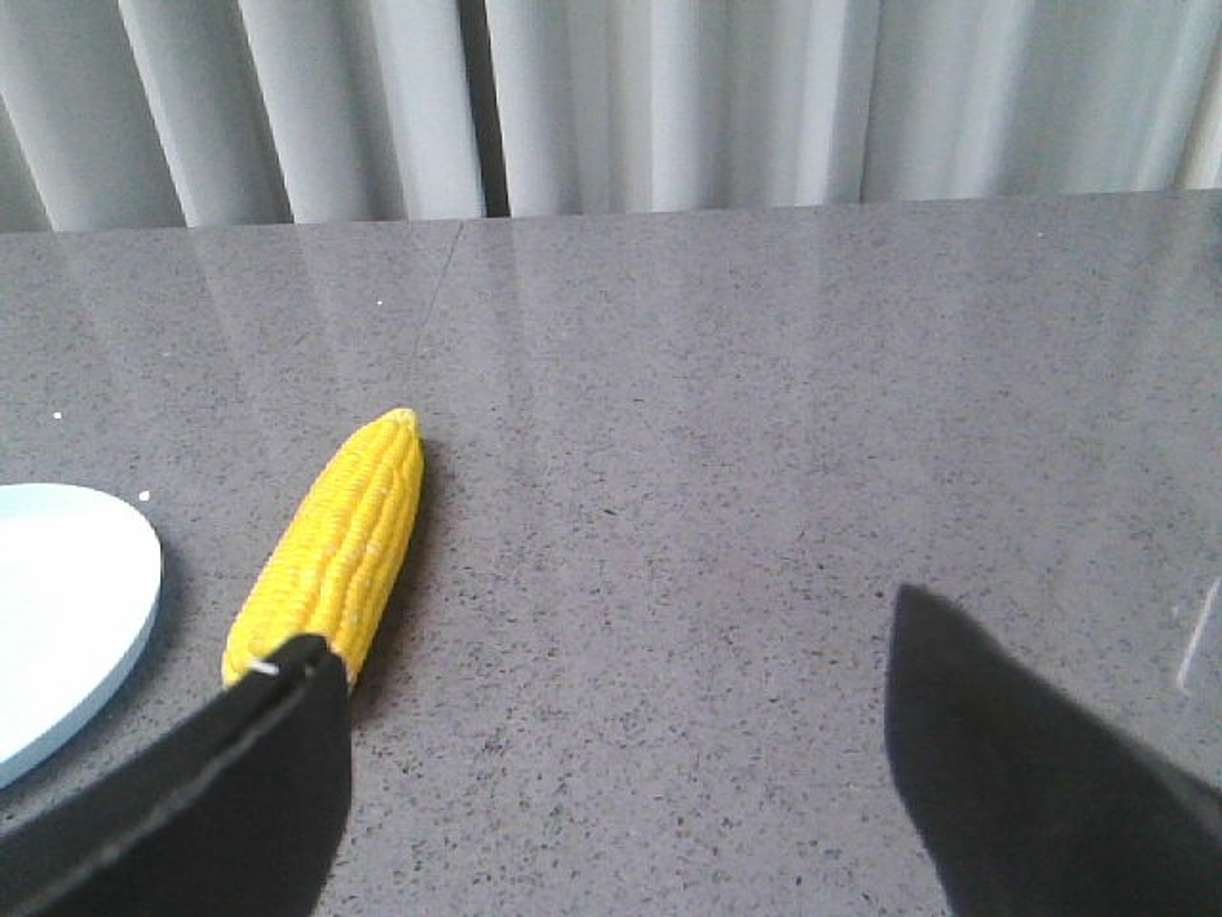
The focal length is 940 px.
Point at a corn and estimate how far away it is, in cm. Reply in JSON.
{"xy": [325, 583], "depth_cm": 34.5}
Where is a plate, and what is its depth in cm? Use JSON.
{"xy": [79, 553], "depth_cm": 42.0}
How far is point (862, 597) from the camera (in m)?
0.391
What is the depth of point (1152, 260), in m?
0.625
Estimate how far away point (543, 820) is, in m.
0.315
